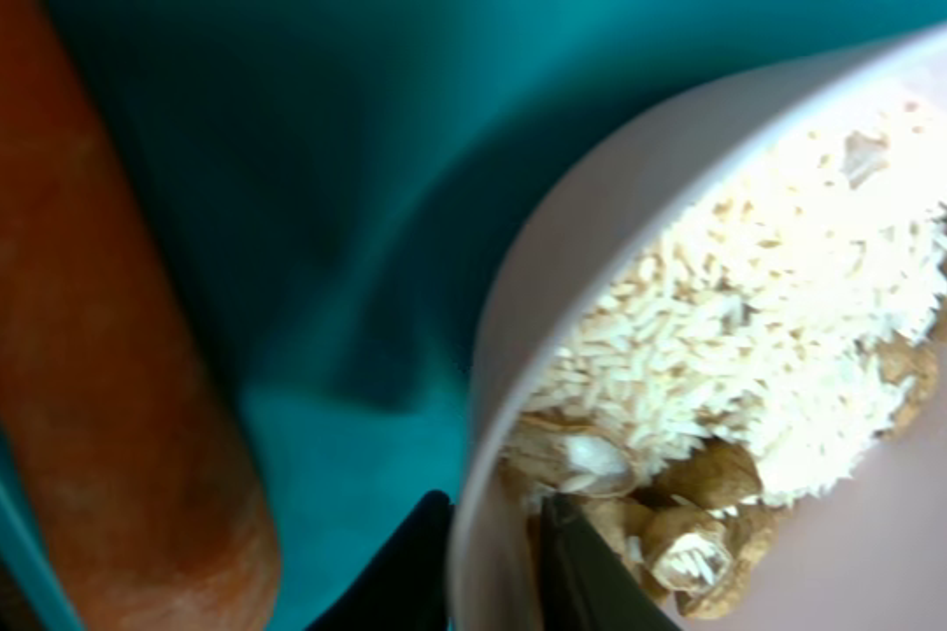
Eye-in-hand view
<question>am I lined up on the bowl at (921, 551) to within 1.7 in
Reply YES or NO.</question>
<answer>NO</answer>
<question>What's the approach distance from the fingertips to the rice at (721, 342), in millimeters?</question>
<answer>The along-axis distance from the fingertips to the rice at (721, 342) works out to 18 mm.</answer>
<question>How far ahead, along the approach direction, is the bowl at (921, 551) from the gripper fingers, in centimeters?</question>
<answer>Projected onto the approach axis, the distance from the fingertips to the bowl at (921, 551) comes to 1.1 cm.</answer>
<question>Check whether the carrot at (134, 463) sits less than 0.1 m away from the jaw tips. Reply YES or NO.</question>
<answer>YES</answer>
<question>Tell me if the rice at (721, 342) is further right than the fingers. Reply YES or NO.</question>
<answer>YES</answer>
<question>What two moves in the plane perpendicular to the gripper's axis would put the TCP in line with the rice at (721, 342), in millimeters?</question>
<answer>The in-plane displacement from the gripper axis to the rice at (721, 342) amounts to 40 mm right and 24 mm up.</answer>
